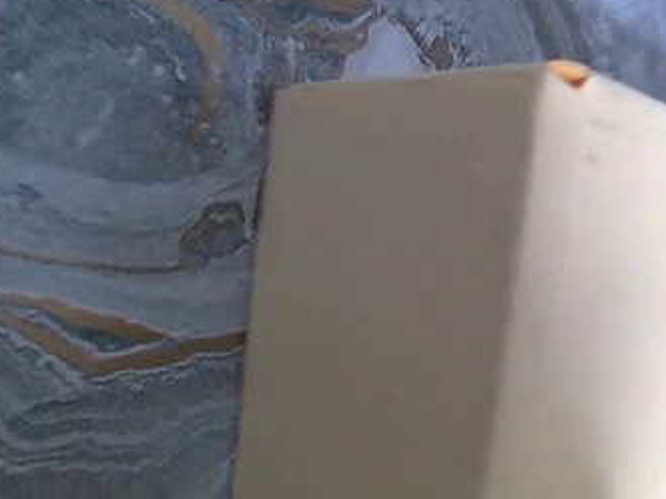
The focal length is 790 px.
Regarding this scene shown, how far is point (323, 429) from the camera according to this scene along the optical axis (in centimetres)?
8.5

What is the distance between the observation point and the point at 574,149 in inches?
2.88

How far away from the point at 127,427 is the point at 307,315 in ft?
0.08

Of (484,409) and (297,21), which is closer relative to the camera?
(484,409)

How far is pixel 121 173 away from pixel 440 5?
5.6 centimetres

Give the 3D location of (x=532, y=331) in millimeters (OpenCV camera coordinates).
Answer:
(18, 8, 72)

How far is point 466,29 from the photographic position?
121mm

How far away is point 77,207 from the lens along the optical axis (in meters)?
0.08

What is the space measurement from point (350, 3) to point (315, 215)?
0.03 m

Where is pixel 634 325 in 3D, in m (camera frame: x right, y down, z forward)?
(0.033, 0.008, 0.084)

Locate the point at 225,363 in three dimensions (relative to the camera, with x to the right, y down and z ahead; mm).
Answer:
(-13, 14, 98)

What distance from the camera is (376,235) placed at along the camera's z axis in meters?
0.08

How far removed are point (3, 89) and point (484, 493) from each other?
0.06m

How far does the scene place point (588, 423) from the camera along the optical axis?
7.9 centimetres

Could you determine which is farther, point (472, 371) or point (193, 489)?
point (193, 489)

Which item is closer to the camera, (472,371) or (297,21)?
(472,371)

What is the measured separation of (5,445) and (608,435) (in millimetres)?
63

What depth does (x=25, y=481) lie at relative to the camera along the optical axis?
8.3cm

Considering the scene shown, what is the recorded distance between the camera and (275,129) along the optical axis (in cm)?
9.7

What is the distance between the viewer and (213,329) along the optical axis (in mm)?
97
